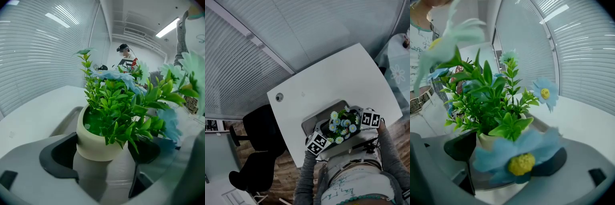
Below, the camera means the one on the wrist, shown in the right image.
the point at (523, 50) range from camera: 61.6 centimetres
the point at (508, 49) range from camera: 90.2 centimetres
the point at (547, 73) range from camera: 50.2 centimetres
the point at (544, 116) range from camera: 22.2 centimetres
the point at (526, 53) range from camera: 60.8 centimetres
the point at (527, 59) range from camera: 63.6 centimetres
